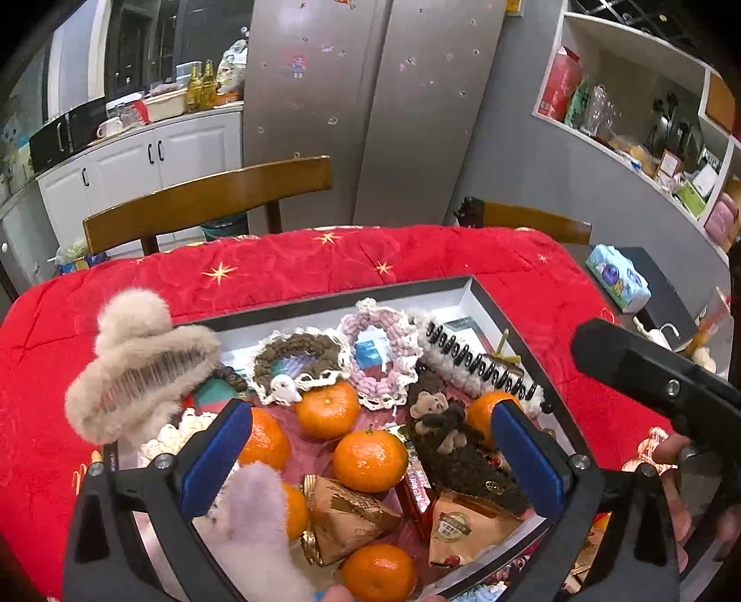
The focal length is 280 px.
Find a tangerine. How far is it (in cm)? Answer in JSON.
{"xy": [328, 412], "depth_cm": 15.1}
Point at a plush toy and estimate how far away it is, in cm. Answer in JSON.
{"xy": [438, 417], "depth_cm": 15.0}
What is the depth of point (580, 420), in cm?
20.4
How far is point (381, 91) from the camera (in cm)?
74.5
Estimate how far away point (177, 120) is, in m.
0.819
